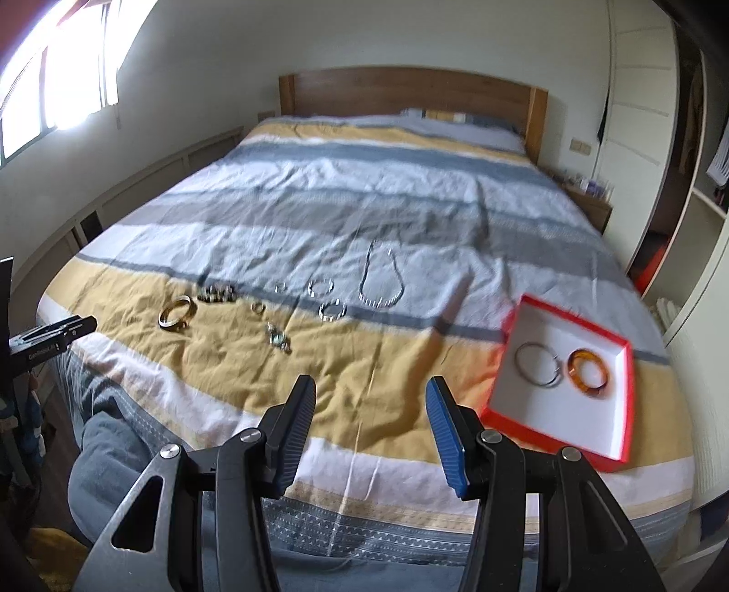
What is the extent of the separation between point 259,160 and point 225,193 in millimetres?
433

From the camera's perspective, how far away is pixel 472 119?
1.357 metres

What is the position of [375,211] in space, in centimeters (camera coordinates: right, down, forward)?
(1.1, -23.2, 63.0)

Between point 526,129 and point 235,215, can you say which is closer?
point 235,215

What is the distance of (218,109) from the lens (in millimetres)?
1508

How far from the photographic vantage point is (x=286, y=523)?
20.9 centimetres

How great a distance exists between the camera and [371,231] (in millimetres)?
563

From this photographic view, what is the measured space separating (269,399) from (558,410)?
35.4cm

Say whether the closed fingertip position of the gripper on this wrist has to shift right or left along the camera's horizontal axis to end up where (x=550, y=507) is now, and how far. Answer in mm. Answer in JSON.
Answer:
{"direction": "right", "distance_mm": 48}

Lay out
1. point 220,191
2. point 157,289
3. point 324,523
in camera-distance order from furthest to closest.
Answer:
point 220,191 → point 157,289 → point 324,523

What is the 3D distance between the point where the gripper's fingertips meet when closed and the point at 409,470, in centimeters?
16.8

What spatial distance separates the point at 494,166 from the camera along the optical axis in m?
1.018

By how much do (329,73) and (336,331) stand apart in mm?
1974

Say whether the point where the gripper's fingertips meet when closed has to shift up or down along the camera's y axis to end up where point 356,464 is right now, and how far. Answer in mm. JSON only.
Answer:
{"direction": "down", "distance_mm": 116}

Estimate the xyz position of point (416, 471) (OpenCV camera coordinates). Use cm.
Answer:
(4.5, 15.7, 24.0)

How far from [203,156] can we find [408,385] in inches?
86.42

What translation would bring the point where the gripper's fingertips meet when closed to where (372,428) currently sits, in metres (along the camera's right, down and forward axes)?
(0.000, 0.088, 0.150)

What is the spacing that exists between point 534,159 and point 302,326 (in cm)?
187.9

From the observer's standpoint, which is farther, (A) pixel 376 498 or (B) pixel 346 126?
(B) pixel 346 126

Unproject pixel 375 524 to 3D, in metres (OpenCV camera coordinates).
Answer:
(0.004, 0.205, 0.212)

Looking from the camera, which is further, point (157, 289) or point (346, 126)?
point (346, 126)

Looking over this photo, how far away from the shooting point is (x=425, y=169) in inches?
35.34

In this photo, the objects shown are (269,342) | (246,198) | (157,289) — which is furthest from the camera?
(246,198)

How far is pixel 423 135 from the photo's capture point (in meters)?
1.289

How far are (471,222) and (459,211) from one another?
6.3 cm

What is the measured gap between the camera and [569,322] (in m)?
0.349

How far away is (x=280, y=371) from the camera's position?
334mm
